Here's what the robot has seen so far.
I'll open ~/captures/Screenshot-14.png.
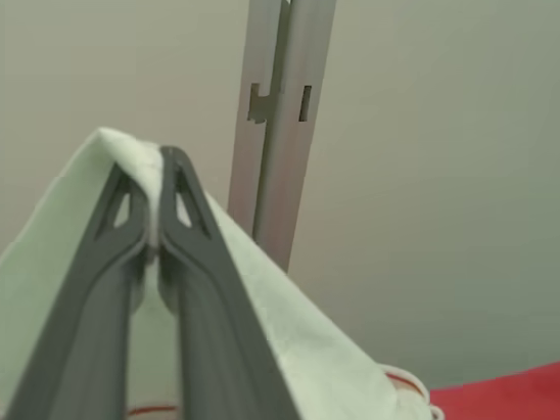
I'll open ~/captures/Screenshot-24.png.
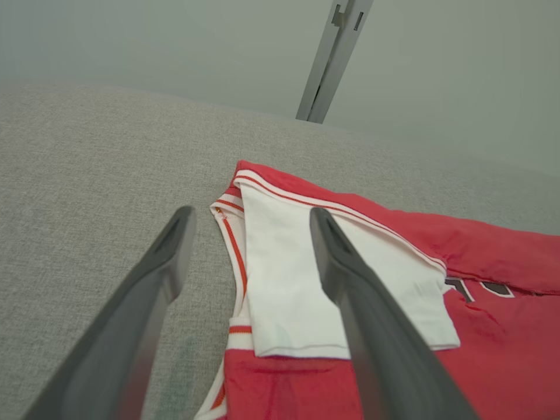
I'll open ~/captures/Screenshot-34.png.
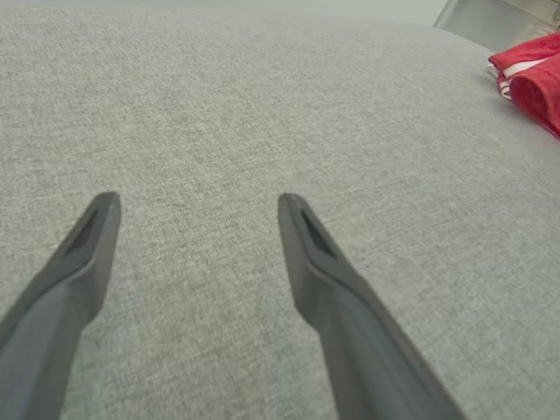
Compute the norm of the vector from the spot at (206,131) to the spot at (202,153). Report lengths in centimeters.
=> 1.6 cm.
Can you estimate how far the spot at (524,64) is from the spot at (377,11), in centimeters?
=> 64.2 cm.
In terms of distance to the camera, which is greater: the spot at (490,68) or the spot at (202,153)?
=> The spot at (490,68).
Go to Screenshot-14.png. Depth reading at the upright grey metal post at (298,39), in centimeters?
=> 45.3 cm.
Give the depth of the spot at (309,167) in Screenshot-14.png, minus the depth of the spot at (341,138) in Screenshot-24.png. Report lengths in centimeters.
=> 12.0 cm.
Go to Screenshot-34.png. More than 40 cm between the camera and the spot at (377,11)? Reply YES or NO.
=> YES.
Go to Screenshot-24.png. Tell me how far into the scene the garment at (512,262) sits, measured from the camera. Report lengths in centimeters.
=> 25.5 cm.
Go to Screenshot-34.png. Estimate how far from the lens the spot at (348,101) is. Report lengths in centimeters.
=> 24.5 cm.
